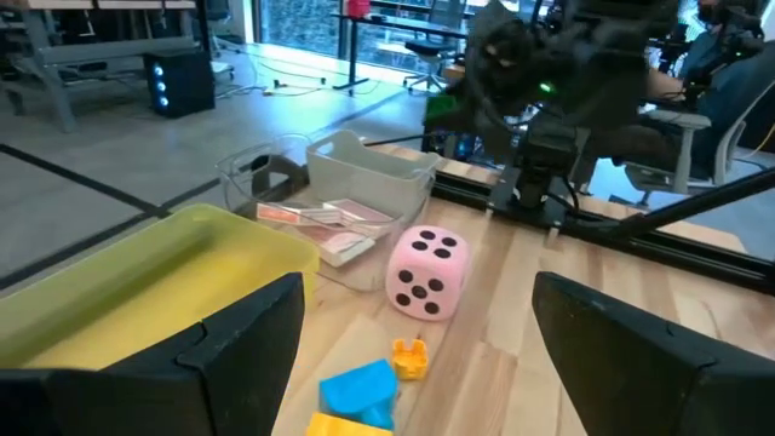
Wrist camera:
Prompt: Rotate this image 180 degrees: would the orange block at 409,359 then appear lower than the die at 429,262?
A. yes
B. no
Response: B

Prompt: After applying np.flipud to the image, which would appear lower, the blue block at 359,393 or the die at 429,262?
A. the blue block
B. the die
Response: B

